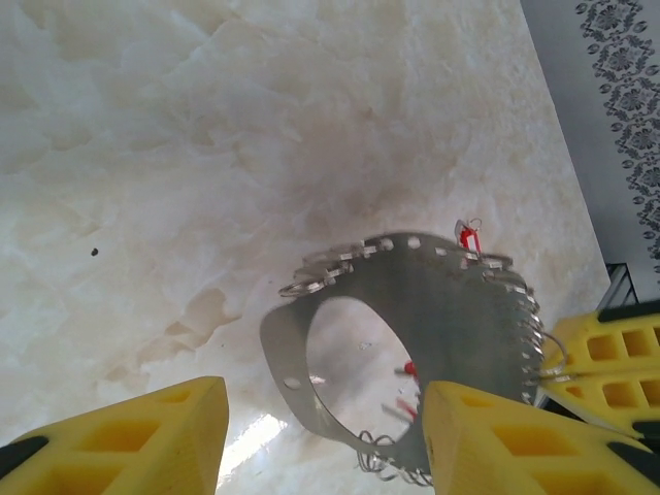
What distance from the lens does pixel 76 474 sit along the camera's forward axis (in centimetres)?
6.0

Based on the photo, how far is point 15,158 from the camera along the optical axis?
7.66 inches

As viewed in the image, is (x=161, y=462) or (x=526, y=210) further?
(x=526, y=210)

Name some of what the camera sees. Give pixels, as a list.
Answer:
- keyring (433, 299)

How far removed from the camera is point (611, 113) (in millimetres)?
603

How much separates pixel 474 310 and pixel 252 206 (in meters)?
0.16

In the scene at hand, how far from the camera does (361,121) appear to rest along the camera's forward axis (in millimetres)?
340

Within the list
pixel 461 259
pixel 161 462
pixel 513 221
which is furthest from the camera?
pixel 513 221

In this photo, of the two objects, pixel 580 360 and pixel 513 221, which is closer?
pixel 580 360

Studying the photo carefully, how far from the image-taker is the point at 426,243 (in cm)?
15.0

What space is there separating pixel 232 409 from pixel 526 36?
0.61m

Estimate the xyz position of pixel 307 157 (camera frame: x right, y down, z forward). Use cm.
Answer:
(-1.1, -6.9, 30.1)

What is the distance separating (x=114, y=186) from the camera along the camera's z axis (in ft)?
0.72

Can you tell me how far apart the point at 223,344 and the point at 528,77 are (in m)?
0.54

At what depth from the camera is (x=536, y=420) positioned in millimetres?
72

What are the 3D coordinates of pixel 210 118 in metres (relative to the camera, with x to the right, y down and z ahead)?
(-0.072, -0.085, 0.259)

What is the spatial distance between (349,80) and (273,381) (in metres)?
0.24

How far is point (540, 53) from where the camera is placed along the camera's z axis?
0.63 m
